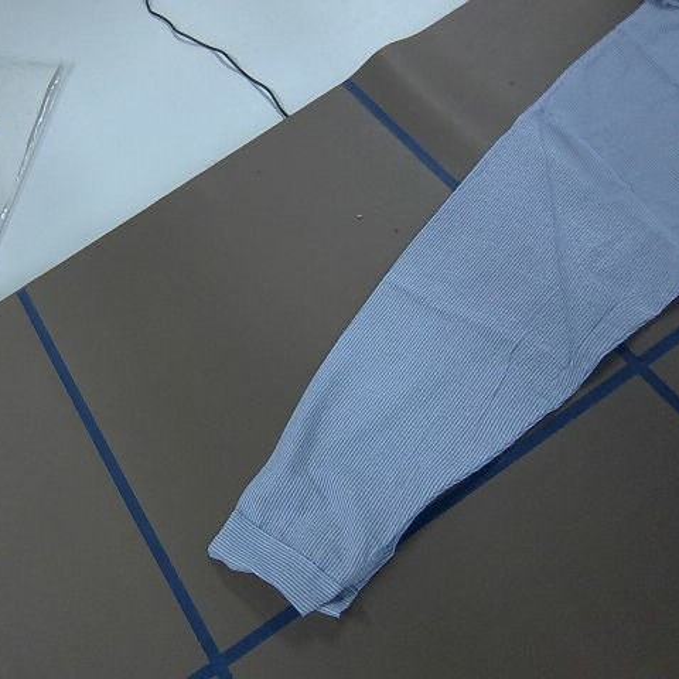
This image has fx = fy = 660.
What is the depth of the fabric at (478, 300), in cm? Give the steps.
Actual size ≈ 18.8 cm
Opposite edges: (417, 237), (570, 394)
Size in pixels = sqrt((570 - 417)^2 + (394 - 237)^2) = 219 px
Distance = focal length * actual size / size in pixels = 660 * 18.8 / 219 = 56.7 cm
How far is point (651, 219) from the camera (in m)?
0.569
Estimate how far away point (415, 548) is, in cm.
50.0
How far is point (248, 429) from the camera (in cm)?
56.1
